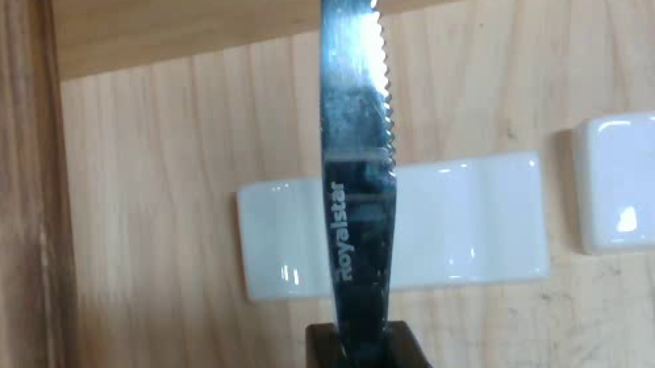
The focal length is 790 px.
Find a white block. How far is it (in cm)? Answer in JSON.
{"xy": [612, 145], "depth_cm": 26.1}
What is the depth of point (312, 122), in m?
0.30
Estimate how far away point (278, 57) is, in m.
0.31
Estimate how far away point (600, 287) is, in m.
0.27
